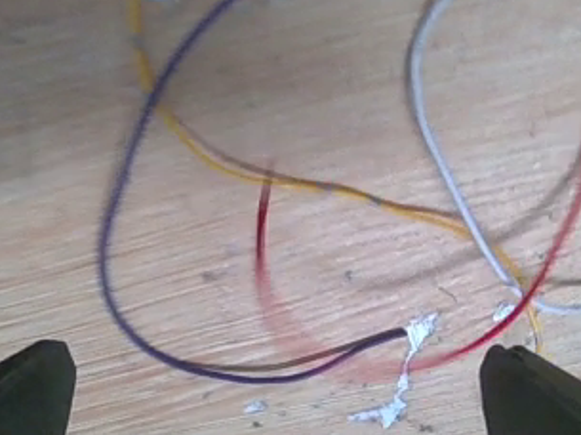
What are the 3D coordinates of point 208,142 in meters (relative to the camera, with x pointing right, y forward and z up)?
(-0.020, 0.180, 0.018)

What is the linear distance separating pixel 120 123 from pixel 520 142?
9.8 cm

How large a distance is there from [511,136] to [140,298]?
0.103m

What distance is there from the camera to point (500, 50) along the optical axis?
0.179 metres

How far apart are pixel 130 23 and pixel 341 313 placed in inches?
3.61

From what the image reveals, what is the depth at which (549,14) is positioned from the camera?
177 mm

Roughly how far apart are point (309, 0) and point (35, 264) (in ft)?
0.304

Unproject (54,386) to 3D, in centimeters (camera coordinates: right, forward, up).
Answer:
(-4.4, 13.6, -3.1)

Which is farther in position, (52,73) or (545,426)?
(52,73)

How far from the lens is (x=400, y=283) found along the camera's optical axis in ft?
0.660

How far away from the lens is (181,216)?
0.612 feet

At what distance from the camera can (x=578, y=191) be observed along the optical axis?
0.196m

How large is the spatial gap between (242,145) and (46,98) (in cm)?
4.6

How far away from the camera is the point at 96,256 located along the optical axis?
0.617 feet

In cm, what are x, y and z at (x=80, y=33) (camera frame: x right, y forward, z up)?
(-4.6, 16.7, 4.0)

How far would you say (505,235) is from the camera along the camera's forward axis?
0.652ft

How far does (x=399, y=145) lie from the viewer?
185mm

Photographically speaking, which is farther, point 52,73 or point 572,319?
point 572,319

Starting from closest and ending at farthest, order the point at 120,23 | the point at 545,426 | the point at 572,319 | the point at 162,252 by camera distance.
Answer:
the point at 545,426 < the point at 120,23 < the point at 162,252 < the point at 572,319

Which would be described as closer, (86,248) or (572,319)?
(86,248)

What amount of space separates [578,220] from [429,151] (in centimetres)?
4.7

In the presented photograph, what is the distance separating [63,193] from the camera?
0.181m

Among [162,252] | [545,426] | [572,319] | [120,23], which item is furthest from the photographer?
[572,319]
